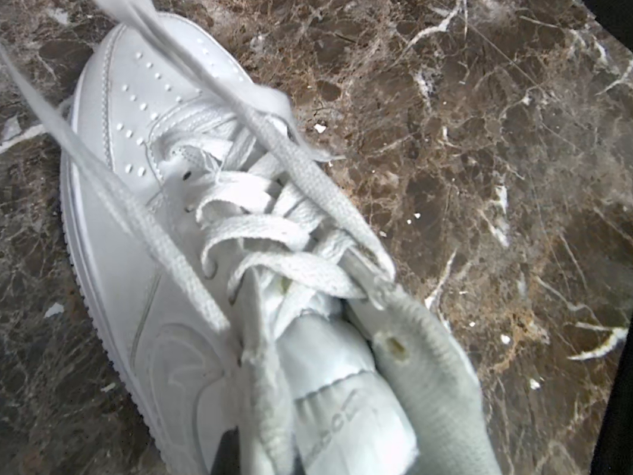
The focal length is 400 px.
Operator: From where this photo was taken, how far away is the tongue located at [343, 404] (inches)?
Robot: The tongue located at [343, 404] sits about 4.1in away.
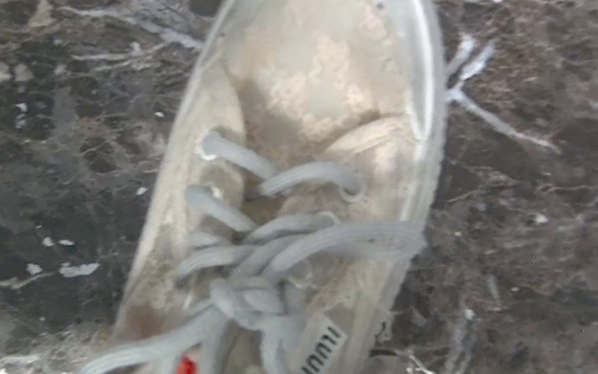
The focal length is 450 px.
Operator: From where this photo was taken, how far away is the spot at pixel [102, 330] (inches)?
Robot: The spot at pixel [102, 330] sits about 7.4in away.
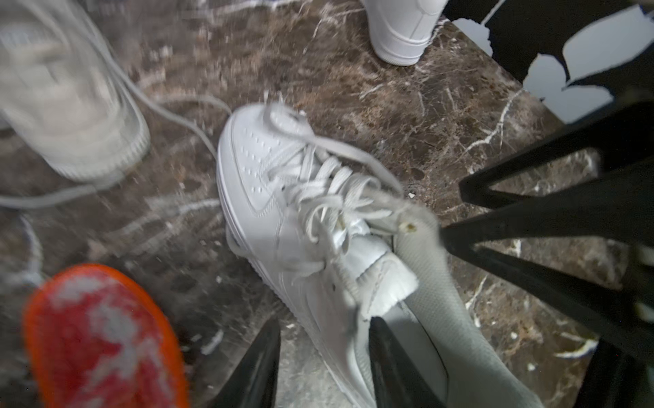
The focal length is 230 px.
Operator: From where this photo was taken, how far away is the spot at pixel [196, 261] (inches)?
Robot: The spot at pixel [196, 261] sits about 7.8in away.
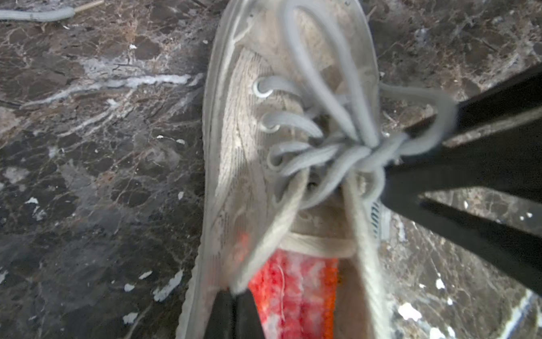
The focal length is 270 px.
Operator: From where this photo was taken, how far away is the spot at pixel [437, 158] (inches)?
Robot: The spot at pixel [437, 158] sits about 3.8in away.
